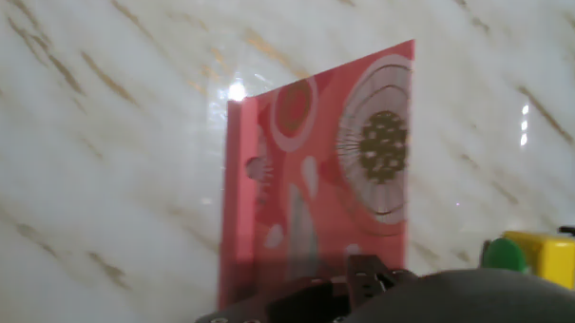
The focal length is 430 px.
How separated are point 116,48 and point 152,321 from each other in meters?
0.268

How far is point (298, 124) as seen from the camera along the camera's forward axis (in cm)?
34.8

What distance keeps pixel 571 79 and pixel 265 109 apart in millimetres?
347

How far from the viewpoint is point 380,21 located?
0.454 m

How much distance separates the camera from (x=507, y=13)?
1.544 ft

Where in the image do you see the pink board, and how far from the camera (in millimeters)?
[333, 175], 305 millimeters

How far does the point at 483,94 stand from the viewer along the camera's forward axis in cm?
46.5

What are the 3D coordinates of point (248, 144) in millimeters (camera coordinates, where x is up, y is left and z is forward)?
(16, 37, 406)

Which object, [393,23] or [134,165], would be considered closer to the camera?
[134,165]

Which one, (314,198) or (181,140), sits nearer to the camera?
(314,198)

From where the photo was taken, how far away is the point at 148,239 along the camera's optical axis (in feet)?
1.380

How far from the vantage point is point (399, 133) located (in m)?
0.250

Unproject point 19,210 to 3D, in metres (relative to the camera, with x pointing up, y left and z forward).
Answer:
(-0.046, 0.252, 0.408)

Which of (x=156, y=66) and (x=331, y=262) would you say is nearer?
(x=331, y=262)

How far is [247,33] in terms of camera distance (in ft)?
1.437

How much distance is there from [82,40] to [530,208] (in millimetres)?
494

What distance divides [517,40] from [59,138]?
485 mm

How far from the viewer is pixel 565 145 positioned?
0.473 meters
